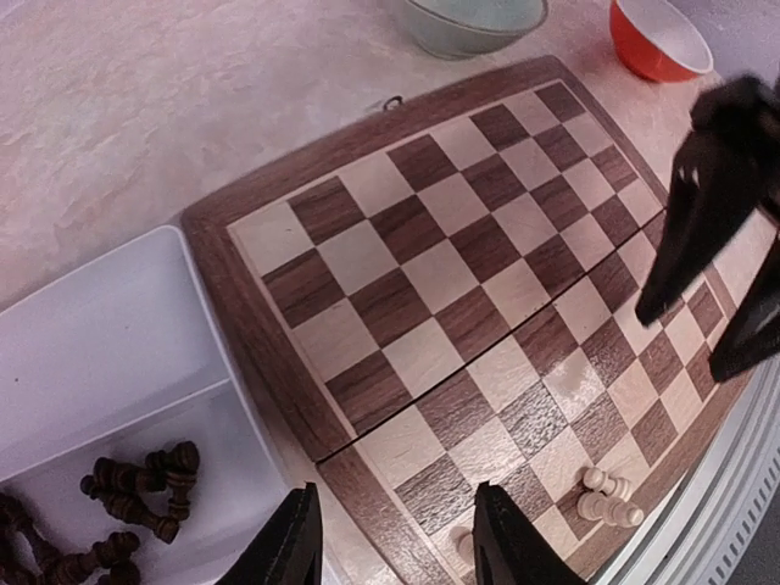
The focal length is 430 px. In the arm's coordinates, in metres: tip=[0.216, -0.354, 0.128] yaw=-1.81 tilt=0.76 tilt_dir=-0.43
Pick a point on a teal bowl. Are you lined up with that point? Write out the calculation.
Teal bowl: at (453, 29)
Where the gripper would land if lowered vertically: (360, 465)
Gap right in the image ≈ 0.052 m
Gap up in the image ≈ 0.241 m
Image right, in the arm's axes = (cos(yaw), sin(yaw)) = (cos(-1.81), sin(-1.81)) = (-0.237, -0.972)
Image up, in the arm's axes = (-sin(yaw), cos(yaw)) = (0.972, -0.237)
Move = gap right × image right + gap up × image up = 0.052 × (-0.237, -0.972) + 0.241 × (0.972, -0.237) = (0.222, -0.108) m
Target = tip + move = (0.216, -0.354) + (0.222, -0.108) = (0.438, -0.462) m
Distance to move = √(0.222² + (-0.108)²) = 0.247 m
Lined up (within 0.02 m)? 0.247 ≥ 0.02, so no
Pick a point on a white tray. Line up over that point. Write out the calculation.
White tray: at (115, 366)
Where the gripper would land if lowered vertically: (360, 465)
Gap right in the image ≈ -0.133 m
Gap up in the image ≈ 0.044 m
Image right, in the arm's axes = (cos(yaw), sin(yaw)) = (cos(-1.81), sin(-1.81)) = (-0.237, -0.972)
Image up, in the arm's axes = (-sin(yaw), cos(yaw)) = (0.972, -0.237)
Move = gap right × image right + gap up × image up = -0.133 × (-0.237, -0.972) + 0.044 × (0.972, -0.237) = (0.074, 0.119) m
Target = tip + move = (0.216, -0.354) + (0.074, 0.119) = (0.290, -0.235) m
Distance to move = √(0.074² + 0.119²) = 0.140 m
Lined up before the move (within 0.02 m)? 0.140 ≥ 0.02, so no
